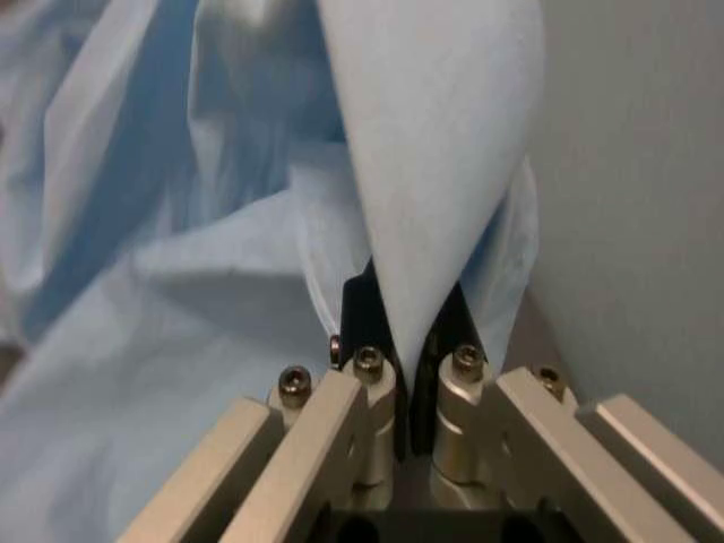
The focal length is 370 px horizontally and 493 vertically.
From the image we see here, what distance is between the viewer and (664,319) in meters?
0.380

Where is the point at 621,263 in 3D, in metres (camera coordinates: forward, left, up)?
(0.407, -0.292, 0.008)

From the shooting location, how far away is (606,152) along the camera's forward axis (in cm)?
40.5

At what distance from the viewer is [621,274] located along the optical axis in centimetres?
40.9

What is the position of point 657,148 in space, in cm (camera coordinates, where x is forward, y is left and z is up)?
(36.5, -29.9, 9.3)

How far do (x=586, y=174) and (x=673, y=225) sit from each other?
95mm

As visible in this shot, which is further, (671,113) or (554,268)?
(554,268)

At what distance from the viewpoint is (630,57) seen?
37.3cm

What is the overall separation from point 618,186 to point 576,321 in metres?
0.133

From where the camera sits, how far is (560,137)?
44.5 centimetres

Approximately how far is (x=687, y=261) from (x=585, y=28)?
0.213 metres

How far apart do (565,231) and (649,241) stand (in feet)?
0.297

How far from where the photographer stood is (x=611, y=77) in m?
0.391

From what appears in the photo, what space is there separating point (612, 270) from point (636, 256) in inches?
1.08

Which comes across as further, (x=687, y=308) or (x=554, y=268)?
(x=554, y=268)

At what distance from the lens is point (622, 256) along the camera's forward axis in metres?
0.406

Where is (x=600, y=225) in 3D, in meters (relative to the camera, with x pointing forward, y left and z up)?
(0.422, -0.277, 0.040)

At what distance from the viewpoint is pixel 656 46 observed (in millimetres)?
355

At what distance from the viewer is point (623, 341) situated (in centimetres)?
41.8

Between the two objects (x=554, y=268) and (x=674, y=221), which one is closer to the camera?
(x=674, y=221)

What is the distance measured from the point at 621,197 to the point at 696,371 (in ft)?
0.488
